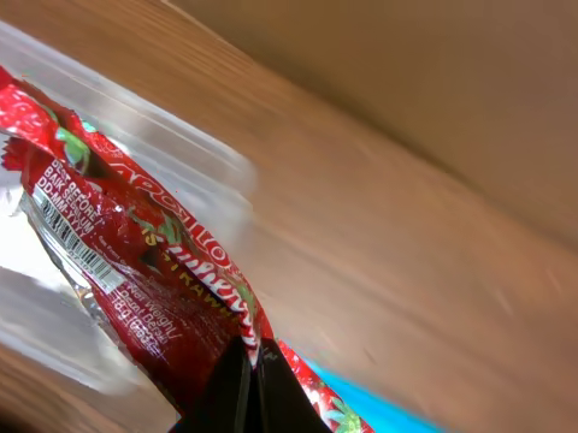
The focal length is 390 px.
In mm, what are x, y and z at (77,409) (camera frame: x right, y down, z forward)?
(-174, 160, 306)

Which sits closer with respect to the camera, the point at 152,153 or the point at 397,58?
the point at 397,58

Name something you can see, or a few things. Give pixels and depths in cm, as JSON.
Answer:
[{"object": "red shiny wrapper", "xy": [128, 260], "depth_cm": 9.8}]

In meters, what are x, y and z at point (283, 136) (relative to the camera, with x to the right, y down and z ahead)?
(-0.007, -0.086, 0.421)

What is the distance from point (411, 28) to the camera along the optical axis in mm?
309

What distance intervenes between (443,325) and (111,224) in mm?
378

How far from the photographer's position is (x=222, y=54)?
0.43m

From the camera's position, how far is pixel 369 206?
1.379 feet

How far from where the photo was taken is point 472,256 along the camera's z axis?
0.43 meters

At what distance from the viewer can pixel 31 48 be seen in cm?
38.1

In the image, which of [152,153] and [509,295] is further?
[509,295]

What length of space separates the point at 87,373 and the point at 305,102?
343 millimetres

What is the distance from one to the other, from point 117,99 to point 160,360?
1.187 feet

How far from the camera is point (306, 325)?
1.214 feet

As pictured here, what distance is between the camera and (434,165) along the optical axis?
445 mm

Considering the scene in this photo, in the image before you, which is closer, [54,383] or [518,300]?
[54,383]

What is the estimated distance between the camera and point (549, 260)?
0.45 m

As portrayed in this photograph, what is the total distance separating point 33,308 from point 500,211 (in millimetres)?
480
